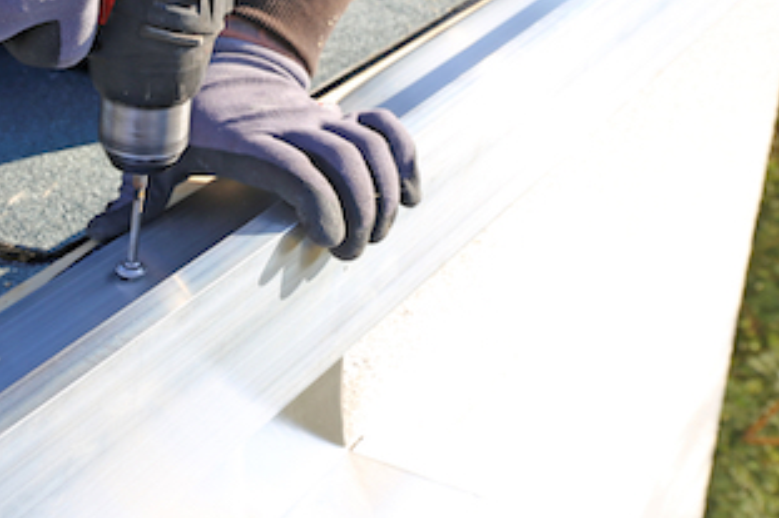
> The gray work glove near <289, 151> to the drill bit near <134, 223>, how far?
67 mm.
> What distance is the gray work glove near <289, 151> from the camera at?
636 mm.
> How far does the camera sit from the surface at <216, 369>?
587 mm.
> From where the camera sits, does the surface at <106, 369> lie nearer than the drill bit?
Yes.
> Please report the distance between the lens and the surface at <179, 389>.
570 mm.
> depth of the surface at <91, 46>
637 mm.
